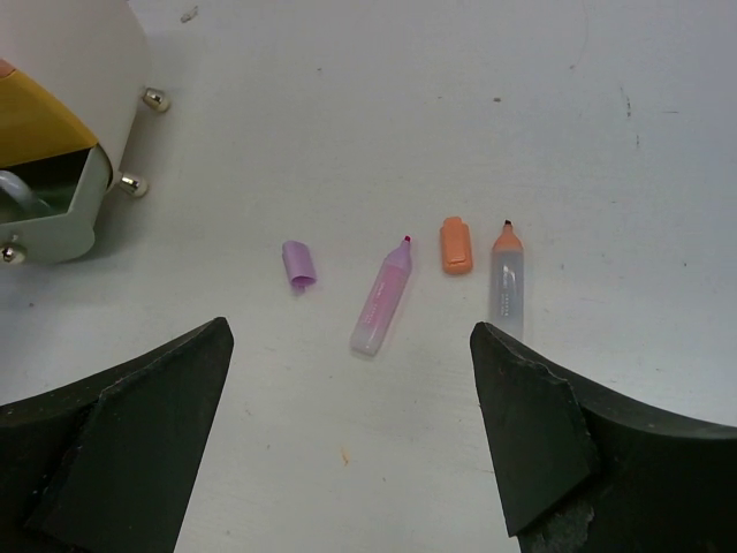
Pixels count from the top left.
real-world larger the orange cap @ column 456, row 245/the pink marker @ column 384, row 302: the pink marker
the orange cap @ column 456, row 245 depth (from camera): 35.5cm
the purple cap @ column 298, row 264 width (real): 2.4cm
nearer item, the orange-tipped marker @ column 507, row 283 vs the open grey-green drawer @ column 59, row 219: the orange-tipped marker
the purple cap @ column 298, row 264 real-world length: 4.3cm
width of the pink marker @ column 384, row 302 in scene: 2.4cm
